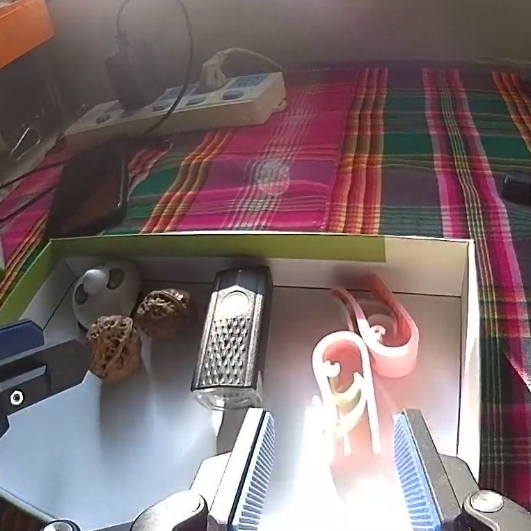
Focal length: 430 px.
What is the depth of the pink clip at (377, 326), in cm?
17.7
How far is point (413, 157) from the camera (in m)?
0.28
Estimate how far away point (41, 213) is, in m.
0.32
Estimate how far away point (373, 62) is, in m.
0.43
